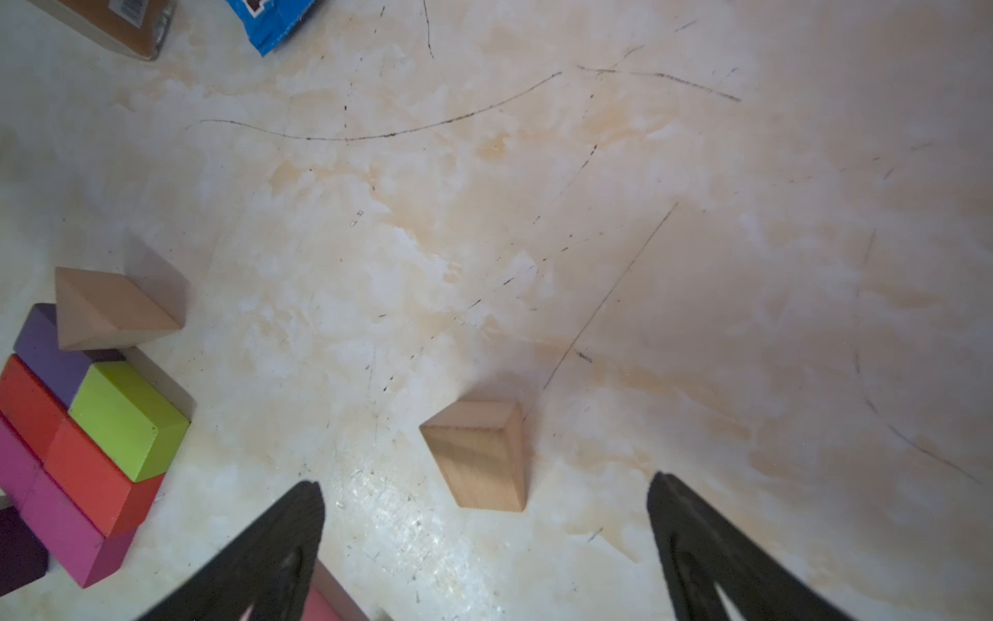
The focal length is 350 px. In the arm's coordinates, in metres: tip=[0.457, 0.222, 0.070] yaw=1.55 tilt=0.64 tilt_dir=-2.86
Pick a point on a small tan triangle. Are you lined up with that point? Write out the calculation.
Small tan triangle: at (477, 458)
Going straight down, the gripper lands at: (504, 463)
Offset right in the picture ≈ -0.010 m
Offset up in the picture ≈ 0.001 m
Picture right, in the arm's axes = (cos(yaw), sin(yaw)) = (cos(1.55), sin(1.55)) = (0.021, 1.000)
Picture up, in the arm's axes = (-sin(yaw), cos(yaw)) = (-1.000, 0.021)
Move = offset right × picture right + offset up × picture up = -0.010 × (0.021, 1.000) + 0.001 × (-1.000, 0.021) = (-0.001, -0.010) m
New position = tip + move = (0.457, 0.222) + (-0.001, -0.010) = (0.456, 0.212) m
Distance to move = √((-0.001)² + (-0.010)²) = 0.010 m
Lined up (within 0.02 m)? 0.010 < 0.02, so yes
